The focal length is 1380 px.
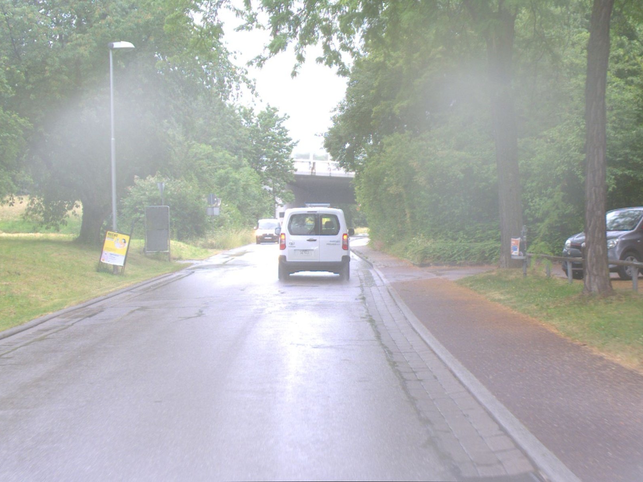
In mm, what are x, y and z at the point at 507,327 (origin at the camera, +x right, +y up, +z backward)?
(2380, -1096, -17610)

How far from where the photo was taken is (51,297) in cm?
2504

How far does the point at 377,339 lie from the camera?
1651cm

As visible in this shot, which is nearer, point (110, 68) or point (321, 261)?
point (321, 261)

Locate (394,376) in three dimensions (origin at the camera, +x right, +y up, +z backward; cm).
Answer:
(67, -125, -1275)

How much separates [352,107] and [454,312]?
36.8m

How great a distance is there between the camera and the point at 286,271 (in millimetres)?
33776

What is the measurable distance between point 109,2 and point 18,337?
24.5 m

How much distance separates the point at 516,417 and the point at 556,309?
371 inches

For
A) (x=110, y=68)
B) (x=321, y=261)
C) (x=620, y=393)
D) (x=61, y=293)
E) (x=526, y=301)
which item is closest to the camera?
(x=620, y=393)

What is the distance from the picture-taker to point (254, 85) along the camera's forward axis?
47.2 metres

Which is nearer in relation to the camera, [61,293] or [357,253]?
[61,293]

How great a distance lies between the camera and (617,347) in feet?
46.6

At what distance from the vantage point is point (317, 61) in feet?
114

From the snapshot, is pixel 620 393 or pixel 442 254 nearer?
pixel 620 393

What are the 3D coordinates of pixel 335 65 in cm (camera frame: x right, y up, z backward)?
(36, 435, -3442)

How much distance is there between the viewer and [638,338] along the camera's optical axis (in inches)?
573

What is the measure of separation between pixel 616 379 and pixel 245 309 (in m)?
10.4

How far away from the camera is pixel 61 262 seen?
33.1 meters

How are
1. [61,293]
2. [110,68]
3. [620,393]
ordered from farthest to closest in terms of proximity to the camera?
[110,68] → [61,293] → [620,393]

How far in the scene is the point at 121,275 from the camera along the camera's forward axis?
34.0 meters

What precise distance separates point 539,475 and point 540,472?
0.08 meters

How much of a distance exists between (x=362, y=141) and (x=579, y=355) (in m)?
47.1
